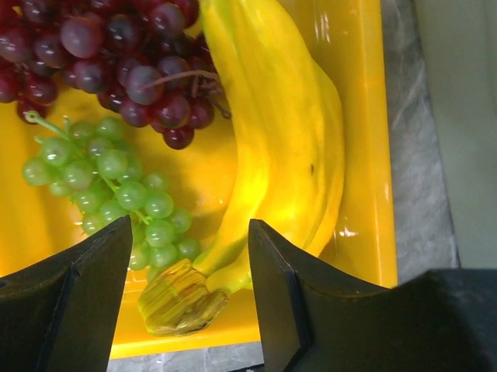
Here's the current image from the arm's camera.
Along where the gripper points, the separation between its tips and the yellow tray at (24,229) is 0.042 meters.
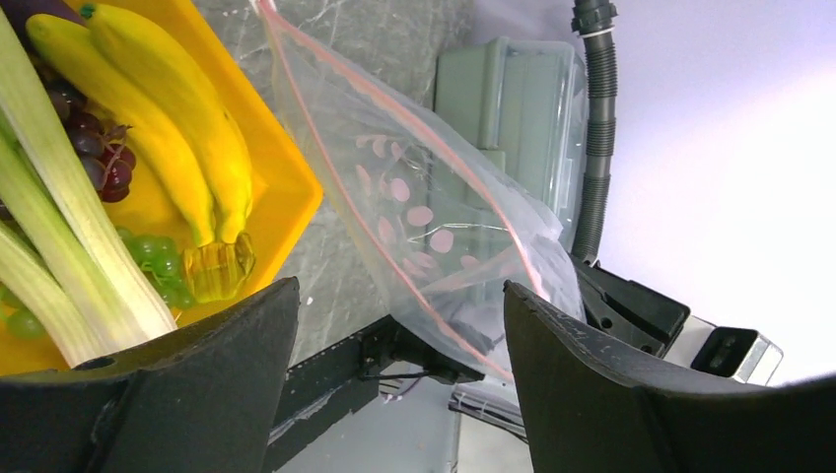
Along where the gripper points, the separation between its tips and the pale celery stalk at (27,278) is 0.035 meters.
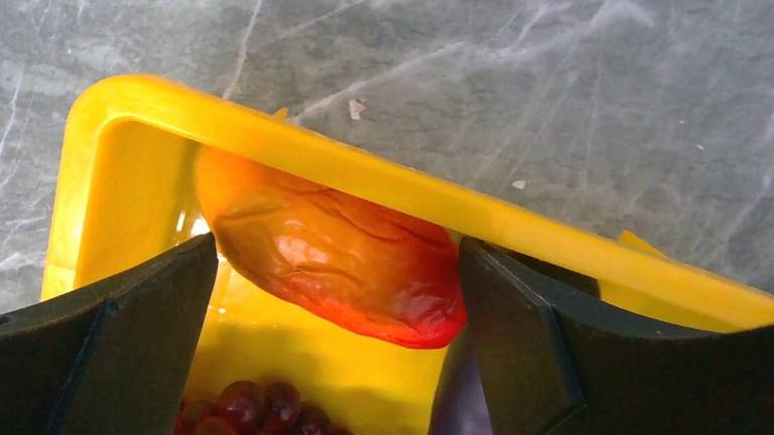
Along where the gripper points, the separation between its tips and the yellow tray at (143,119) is 0.008 meters.
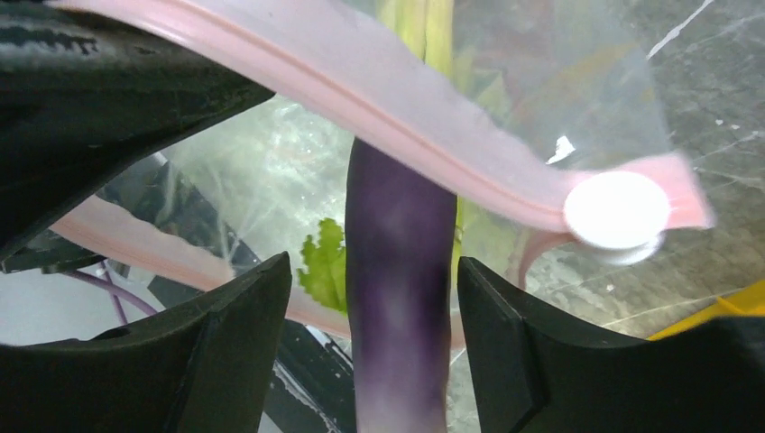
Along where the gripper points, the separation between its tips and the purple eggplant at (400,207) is 0.010 meters.
